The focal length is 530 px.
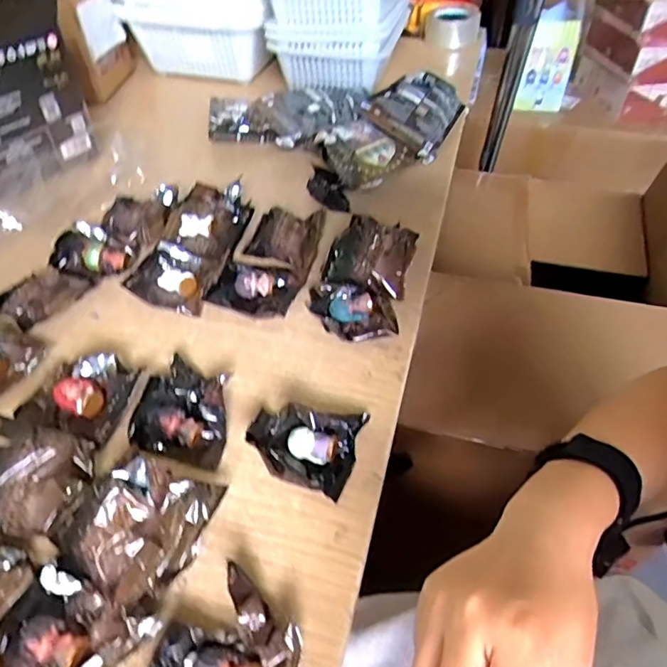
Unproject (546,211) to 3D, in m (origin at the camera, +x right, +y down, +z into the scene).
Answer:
(0.433, -0.248, 1.075)

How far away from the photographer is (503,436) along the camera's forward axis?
639 millimetres

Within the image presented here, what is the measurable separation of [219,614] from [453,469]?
40.8 centimetres

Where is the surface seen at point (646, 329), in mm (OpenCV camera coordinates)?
(391, -5, 662)

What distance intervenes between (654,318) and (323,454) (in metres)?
0.487

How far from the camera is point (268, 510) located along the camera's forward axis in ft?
1.303

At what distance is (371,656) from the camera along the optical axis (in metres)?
0.425

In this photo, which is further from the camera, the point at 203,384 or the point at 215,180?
the point at 215,180

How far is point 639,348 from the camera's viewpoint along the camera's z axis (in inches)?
26.36

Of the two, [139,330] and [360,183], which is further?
[360,183]

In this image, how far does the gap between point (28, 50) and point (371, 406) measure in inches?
23.07

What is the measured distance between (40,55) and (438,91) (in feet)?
1.797

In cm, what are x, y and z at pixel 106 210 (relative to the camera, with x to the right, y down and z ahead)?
(-28.5, -15.5, 66.4)

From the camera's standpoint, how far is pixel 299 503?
401 millimetres

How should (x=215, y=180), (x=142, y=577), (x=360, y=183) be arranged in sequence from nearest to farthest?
(x=142, y=577) → (x=360, y=183) → (x=215, y=180)

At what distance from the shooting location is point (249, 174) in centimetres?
73.9

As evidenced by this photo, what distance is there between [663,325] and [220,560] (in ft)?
1.938

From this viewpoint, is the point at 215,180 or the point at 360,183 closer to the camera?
the point at 360,183

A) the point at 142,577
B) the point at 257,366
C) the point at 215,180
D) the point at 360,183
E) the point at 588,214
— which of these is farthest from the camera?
the point at 588,214

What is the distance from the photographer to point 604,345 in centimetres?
67.7

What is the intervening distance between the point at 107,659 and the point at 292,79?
2.769ft

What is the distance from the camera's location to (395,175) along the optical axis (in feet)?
2.296

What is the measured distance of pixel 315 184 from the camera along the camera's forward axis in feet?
2.233
